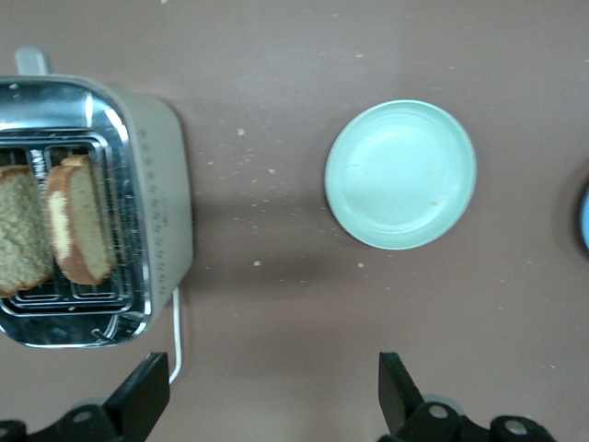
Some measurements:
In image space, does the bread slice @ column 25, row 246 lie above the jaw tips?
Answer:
yes
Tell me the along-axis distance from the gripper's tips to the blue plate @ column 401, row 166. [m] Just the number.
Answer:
0.334
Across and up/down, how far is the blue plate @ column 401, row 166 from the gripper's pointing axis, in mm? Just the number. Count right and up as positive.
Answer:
(152, 114)
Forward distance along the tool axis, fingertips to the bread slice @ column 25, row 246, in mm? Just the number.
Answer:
150
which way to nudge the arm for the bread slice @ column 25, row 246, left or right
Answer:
left
